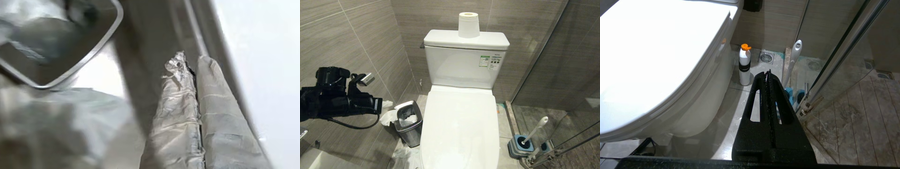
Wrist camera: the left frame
From where the picture was taken, the steel waste bin at pixel 21,1 is about 52.4 centimetres away.
Between the point at 54,97 and the point at 69,45, the lens is nearest to the point at 69,45.
The segment joining the point at 273,99 and the steel waste bin at pixel 21,1 has a length of 43.0 centimetres.
